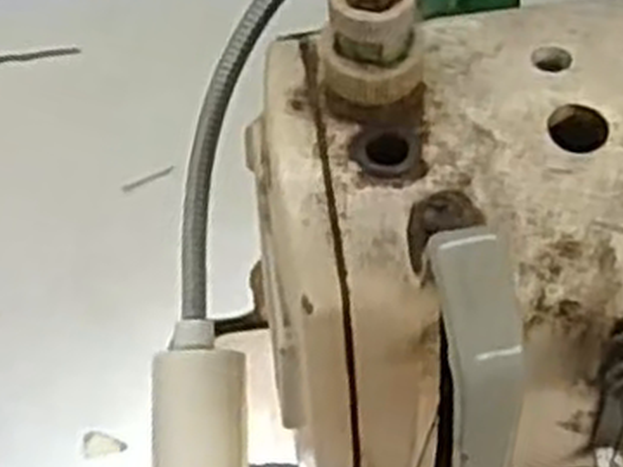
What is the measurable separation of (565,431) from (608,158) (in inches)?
2.25

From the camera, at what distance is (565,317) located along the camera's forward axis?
0.200 meters

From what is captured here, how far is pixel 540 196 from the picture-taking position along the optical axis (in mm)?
202

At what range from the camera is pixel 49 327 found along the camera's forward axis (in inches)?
17.70

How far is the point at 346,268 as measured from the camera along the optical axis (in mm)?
197

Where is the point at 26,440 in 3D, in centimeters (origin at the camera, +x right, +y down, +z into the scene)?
(-10.5, 7.6, 41.9)

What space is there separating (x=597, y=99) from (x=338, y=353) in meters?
0.069

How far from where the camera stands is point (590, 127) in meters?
0.208

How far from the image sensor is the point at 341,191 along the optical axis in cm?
20.3

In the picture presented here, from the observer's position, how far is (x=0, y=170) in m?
0.495

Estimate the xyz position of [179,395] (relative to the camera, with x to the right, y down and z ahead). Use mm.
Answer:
(-32, 40, 276)

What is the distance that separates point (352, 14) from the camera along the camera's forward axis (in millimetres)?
192

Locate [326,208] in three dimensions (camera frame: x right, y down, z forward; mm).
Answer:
(3, -4, 201)

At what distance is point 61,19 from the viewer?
0.535 meters
